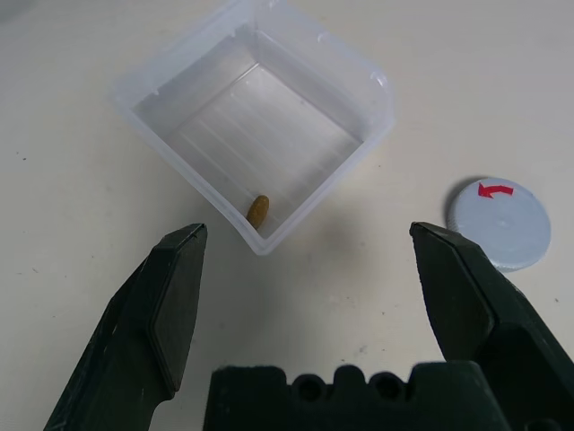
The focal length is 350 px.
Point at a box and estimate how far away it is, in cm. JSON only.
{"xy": [256, 135], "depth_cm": 21.0}
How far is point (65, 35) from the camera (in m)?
0.243
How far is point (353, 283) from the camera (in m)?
0.177
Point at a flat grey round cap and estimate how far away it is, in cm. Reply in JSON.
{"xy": [500, 224], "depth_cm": 18.4}
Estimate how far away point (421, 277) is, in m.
0.114
